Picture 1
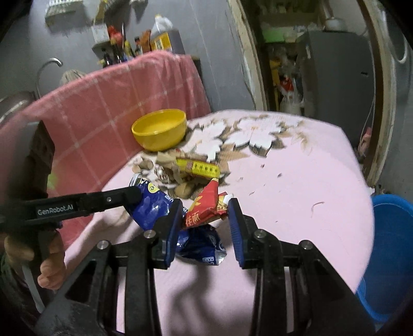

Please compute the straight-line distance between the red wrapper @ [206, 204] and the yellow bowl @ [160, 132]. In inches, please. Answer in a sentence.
The distance is about 9.4 inches.
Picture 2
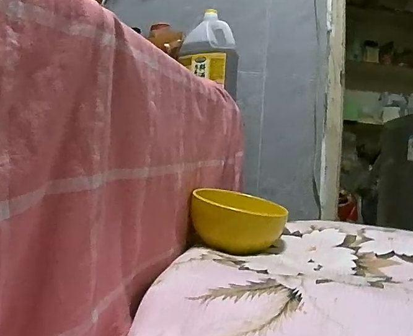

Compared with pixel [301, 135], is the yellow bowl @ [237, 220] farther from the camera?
no
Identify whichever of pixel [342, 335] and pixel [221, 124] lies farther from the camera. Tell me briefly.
pixel [221, 124]
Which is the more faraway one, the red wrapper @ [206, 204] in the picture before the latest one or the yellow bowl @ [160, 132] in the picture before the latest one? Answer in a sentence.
I think the yellow bowl.
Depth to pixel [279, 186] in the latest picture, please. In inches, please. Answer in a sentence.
It's about 37.0 inches away.
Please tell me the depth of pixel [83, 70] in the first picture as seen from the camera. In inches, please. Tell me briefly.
Somewhere near 22.2 inches.
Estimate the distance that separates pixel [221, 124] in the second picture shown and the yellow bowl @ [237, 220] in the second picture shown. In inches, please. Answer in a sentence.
I get 8.8 inches.
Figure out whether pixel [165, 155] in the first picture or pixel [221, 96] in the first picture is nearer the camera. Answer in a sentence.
That's pixel [165, 155] in the first picture.
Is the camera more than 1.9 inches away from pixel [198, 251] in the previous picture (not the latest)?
yes
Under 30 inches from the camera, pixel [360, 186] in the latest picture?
no
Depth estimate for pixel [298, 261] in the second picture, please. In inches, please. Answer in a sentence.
The camera is 18.2 inches from pixel [298, 261] in the second picture.
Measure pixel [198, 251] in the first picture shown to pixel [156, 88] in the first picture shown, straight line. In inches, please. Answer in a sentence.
My estimate is 17.3 inches.
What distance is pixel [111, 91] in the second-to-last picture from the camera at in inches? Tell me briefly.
11.8 inches from the camera.
